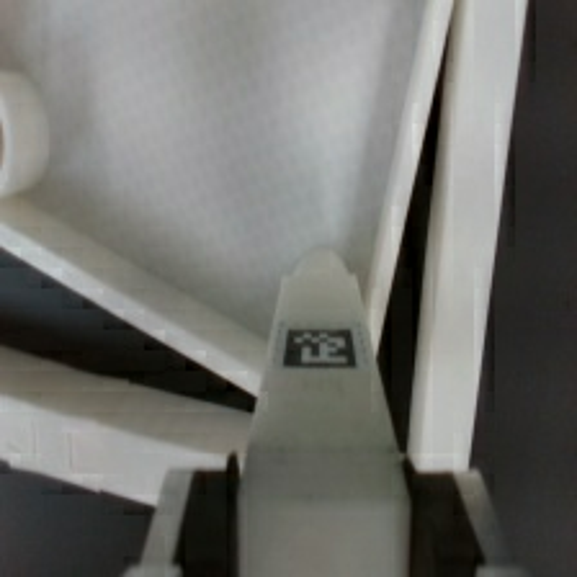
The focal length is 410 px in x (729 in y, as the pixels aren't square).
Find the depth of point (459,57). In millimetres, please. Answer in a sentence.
In camera coordinates, point (459,57) has a depth of 156 mm.
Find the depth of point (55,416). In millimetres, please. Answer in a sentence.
In camera coordinates, point (55,416) has a depth of 204 mm.
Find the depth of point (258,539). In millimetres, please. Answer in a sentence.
In camera coordinates, point (258,539) has a depth of 69 mm.
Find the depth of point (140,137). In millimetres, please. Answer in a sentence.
In camera coordinates, point (140,137) has a depth of 205 mm.
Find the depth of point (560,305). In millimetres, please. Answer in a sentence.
In camera coordinates, point (560,305) has a depth of 189 mm.
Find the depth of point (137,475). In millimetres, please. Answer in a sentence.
In camera coordinates, point (137,475) has a depth of 200 mm.
